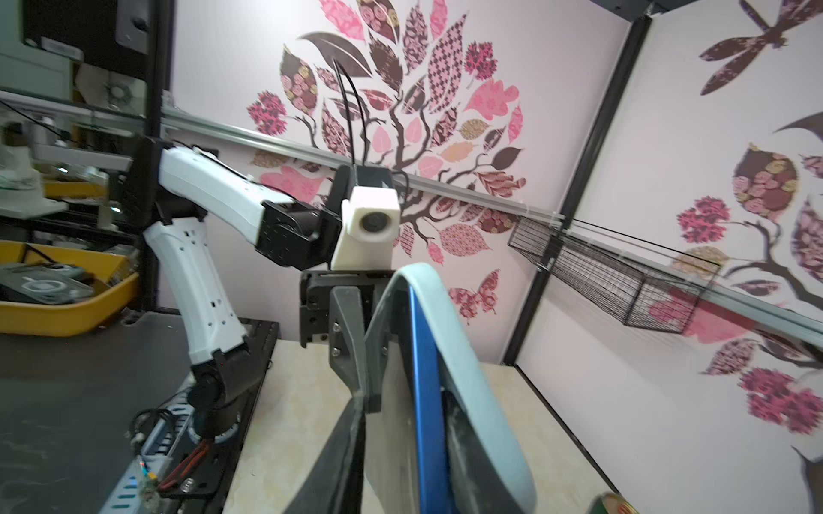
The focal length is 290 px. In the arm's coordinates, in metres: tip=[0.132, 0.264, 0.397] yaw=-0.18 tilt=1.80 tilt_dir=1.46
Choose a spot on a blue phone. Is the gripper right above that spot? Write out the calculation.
Blue phone: pixel (424, 378)
Spot straight below the gripper: (396, 408)
Error right in the image ≈ 0.001 m
Error up in the image ≈ -0.013 m (as if seen from straight overhead; perspective puts the point's pixel above the landing spot)
Image right, in the arm's axes = (cos(yaw), sin(yaw)) = (cos(-0.18), sin(-0.18)) = (0.984, -0.179)
Image up, in the arm's axes = (-sin(yaw), cos(yaw)) = (0.179, 0.984)
Move = error right · image right + error up · image up = 0.001 · (0.984, -0.179) + (-0.013) · (0.179, 0.984) = (-0.001, -0.013) m
New position = tip + move = (0.132, 0.264) + (-0.001, -0.013) = (0.131, 0.251) m
Distance to move = √((-0.001)² + (-0.013)²) = 0.013 m
Lined up (within 0.02 m)? 0.013 < 0.02, so yes
